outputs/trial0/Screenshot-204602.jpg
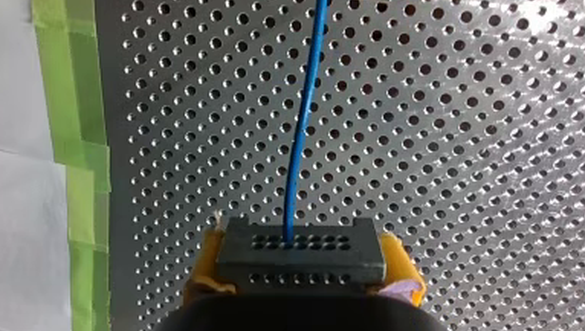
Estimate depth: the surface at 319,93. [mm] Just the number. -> 364
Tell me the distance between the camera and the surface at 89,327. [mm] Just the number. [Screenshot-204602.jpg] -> 494
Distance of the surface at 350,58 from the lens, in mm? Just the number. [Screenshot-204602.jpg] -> 354
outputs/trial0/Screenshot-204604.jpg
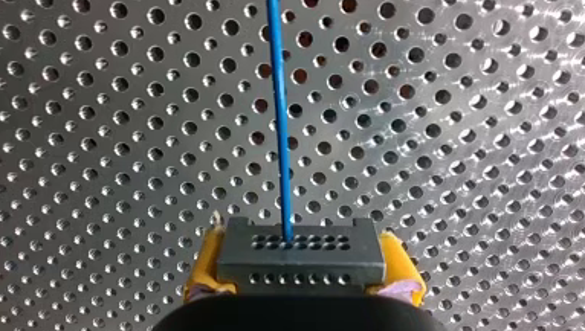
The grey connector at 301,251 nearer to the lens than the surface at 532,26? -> yes
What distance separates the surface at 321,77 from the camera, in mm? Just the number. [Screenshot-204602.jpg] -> 359
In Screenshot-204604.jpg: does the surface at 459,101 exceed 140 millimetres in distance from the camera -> yes
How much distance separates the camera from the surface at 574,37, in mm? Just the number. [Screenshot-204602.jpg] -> 329
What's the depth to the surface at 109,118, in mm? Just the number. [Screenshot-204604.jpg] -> 274
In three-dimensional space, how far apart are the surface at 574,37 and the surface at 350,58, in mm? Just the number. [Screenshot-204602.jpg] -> 158
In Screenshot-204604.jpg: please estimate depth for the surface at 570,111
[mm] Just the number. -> 257
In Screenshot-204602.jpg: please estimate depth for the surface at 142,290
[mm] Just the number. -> 465
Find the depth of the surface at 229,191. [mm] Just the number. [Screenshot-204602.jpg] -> 408
